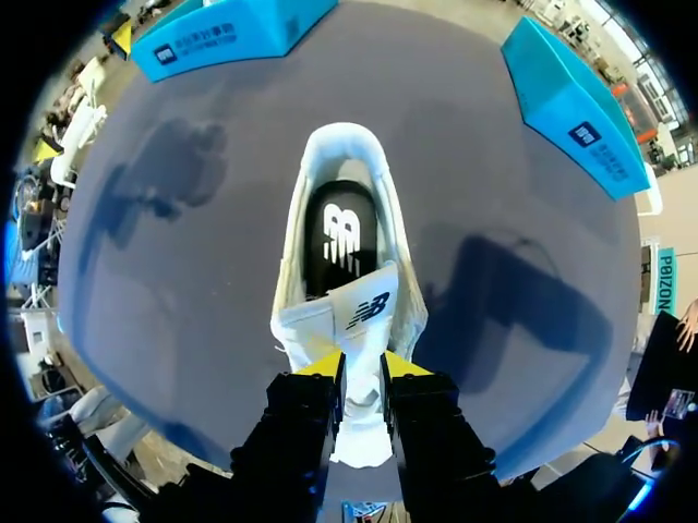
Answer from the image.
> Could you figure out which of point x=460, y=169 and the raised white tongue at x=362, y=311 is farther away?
point x=460, y=169
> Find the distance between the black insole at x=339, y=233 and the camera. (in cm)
about 18.3 cm
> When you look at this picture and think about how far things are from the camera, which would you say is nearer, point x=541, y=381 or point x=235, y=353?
point x=235, y=353
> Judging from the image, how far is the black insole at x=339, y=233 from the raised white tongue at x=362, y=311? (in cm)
about 8.5 cm
